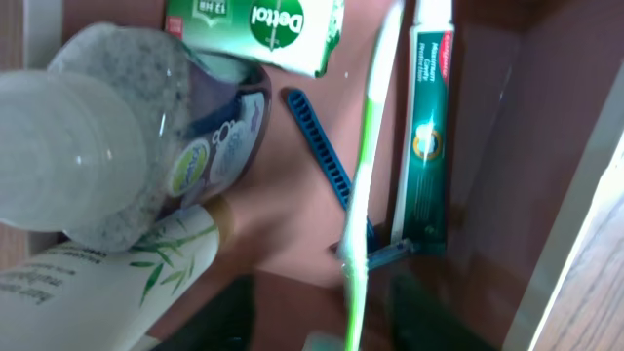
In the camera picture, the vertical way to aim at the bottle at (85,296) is down.
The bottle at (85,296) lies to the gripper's left.
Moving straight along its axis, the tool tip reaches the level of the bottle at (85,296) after 0.6 cm.
